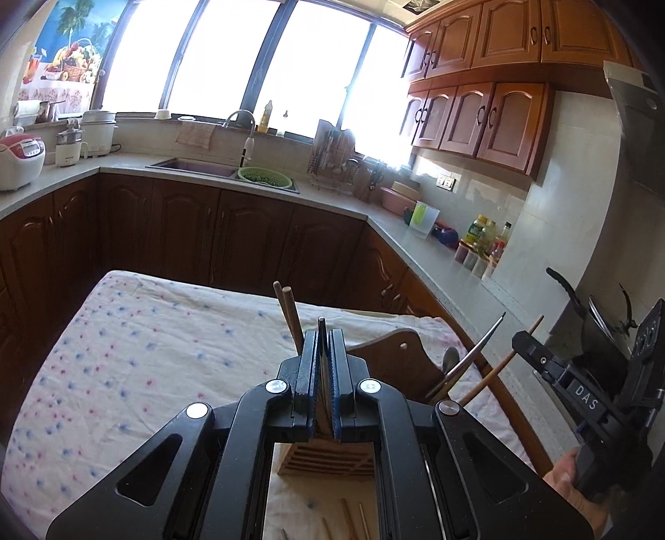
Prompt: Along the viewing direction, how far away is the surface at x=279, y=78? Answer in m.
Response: About 1.403 meters

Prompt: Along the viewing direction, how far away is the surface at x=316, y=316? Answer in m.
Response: About 0.479 meters

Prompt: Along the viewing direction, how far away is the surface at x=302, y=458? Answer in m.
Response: About 0.184 meters

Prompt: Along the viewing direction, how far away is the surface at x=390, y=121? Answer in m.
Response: About 1.628 meters

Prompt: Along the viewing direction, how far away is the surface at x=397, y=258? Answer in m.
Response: About 0.933 meters

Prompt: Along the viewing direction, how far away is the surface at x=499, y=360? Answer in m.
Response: About 0.427 meters

